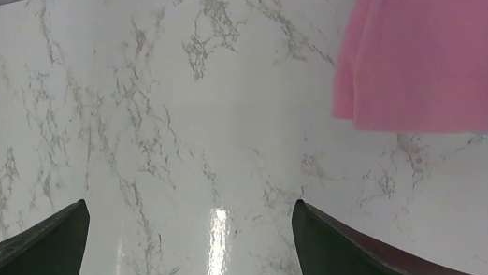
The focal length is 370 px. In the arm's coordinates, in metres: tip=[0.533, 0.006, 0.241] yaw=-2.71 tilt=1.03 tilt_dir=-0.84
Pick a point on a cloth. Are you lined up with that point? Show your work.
Cloth: at (416, 62)
Spot straight below the gripper: (292, 201)
Gap right in the image: about 0.100 m
Gap up in the image: about 0.096 m
Image right, in the arm's axes = (cos(yaw), sin(yaw)) = (cos(-2.71), sin(-2.71)) = (-0.908, -0.418)
Image up, in the arm's axes = (-sin(yaw), cos(yaw)) = (0.418, -0.908)
Move = gap right * image right + gap up * image up = 0.100 * (-0.908, -0.418) + 0.096 * (0.418, -0.908) = (-0.051, -0.129) m
Target = tip + move = (0.533, 0.006) + (-0.051, -0.129) = (0.482, -0.123) m
Length of the move = sqrt((-0.051)^2 + (-0.129)^2) = 0.139 m
Lined up (within 0.02 m)? 0.139 >= 0.02, so no
